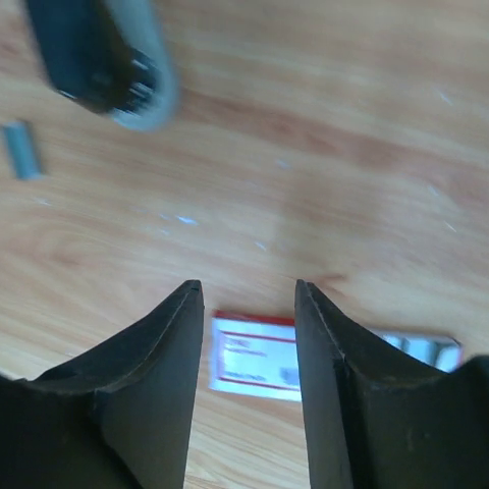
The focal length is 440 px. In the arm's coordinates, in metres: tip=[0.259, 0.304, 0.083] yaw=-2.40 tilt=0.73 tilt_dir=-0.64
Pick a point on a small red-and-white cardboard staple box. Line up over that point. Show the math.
Small red-and-white cardboard staple box: at (257, 367)
Where the gripper would land: (261, 257)
Error right in the picture ≈ -0.001 m
Error up in the picture ≈ -0.052 m
Picture right, in the arm's axes = (cos(yaw), sin(yaw)) = (cos(-2.40), sin(-2.40)) = (-0.737, -0.675)
Picture up, in the arm's axes = (-sin(yaw), cos(yaw)) = (0.675, -0.737)
Move = error right × picture right + error up × picture up = -0.001 × (-0.737, -0.675) + (-0.052) × (0.675, -0.737) = (-0.034, 0.039) m
New position = tip + move = (0.259, 0.304) + (-0.034, 0.039) = (0.225, 0.343) m
Length of the move = √((-0.034)² + 0.039²) = 0.052 m
Already lined up (within 0.02 m)? 0.052 ≥ 0.02, so no
